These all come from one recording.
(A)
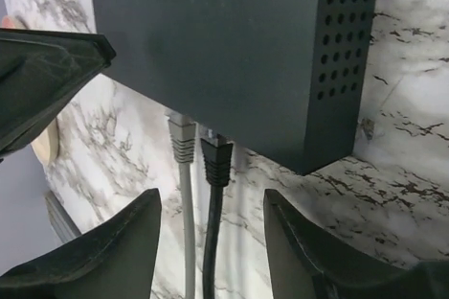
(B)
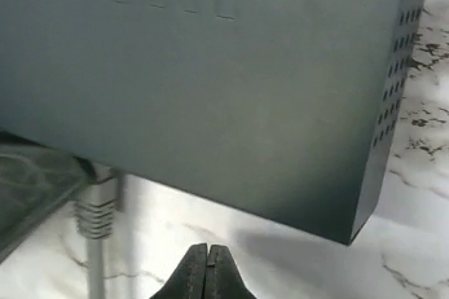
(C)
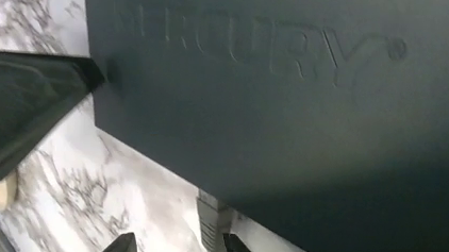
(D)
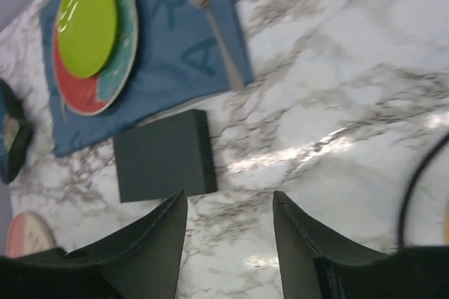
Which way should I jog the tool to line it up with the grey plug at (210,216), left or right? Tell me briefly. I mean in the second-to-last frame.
Right, no doubt.
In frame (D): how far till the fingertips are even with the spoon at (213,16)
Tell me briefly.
26.5 centimetres or so.
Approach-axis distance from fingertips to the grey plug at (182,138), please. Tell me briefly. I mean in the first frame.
Approx. 4.0 centimetres.
